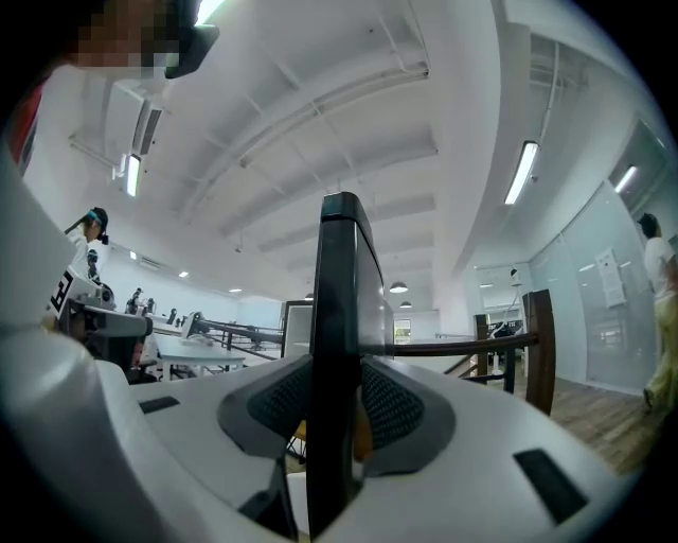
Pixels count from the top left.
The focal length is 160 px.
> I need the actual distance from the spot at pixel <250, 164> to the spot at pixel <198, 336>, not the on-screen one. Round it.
Approx. 9 ft.
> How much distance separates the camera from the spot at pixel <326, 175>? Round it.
Approx. 9 ft.
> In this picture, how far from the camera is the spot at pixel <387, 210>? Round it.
Approx. 12 ft.
